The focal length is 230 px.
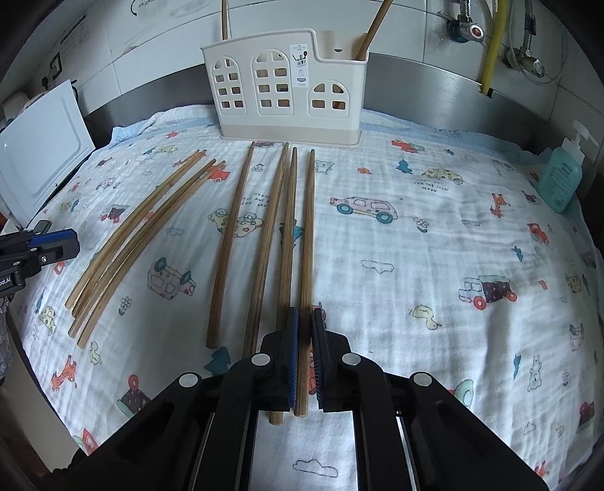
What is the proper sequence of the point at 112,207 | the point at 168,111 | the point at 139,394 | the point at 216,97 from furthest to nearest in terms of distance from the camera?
the point at 168,111 → the point at 216,97 → the point at 112,207 → the point at 139,394

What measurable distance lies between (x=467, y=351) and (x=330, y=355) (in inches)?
3.79

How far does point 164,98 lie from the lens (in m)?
0.336

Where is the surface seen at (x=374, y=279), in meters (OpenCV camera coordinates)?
(0.046, 0.014, 0.142)

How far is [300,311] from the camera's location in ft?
0.428

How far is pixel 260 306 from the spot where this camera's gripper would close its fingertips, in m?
0.026

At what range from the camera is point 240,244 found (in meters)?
0.162

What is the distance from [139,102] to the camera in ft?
1.111

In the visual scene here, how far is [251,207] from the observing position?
186mm

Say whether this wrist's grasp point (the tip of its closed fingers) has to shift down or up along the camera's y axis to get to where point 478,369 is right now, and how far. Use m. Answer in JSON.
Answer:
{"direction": "down", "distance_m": 0.031}

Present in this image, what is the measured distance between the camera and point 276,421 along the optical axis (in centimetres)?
9.3

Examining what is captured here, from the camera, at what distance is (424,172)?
0.699ft

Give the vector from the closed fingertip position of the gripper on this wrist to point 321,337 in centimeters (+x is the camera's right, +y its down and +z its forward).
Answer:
(0.7, -0.4, -4.0)

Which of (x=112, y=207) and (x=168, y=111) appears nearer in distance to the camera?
(x=112, y=207)

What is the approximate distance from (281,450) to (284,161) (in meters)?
0.235

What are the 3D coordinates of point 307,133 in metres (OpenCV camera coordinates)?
(0.008, -0.143, 0.243)

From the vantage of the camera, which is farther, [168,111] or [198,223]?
[168,111]

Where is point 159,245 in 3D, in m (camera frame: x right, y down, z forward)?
(-0.118, -0.010, 0.168)

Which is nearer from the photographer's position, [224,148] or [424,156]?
[424,156]

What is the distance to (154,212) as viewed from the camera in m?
0.195

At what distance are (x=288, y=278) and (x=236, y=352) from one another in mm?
55

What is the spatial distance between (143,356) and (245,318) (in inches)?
2.95

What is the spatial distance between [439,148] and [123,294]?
392 mm

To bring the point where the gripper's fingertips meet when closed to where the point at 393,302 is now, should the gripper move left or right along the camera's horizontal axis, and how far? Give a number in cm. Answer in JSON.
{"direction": "right", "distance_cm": 5.5}

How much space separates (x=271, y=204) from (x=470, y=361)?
181 millimetres

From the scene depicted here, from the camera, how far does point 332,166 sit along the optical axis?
0.726 ft

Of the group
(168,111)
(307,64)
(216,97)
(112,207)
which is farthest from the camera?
(168,111)
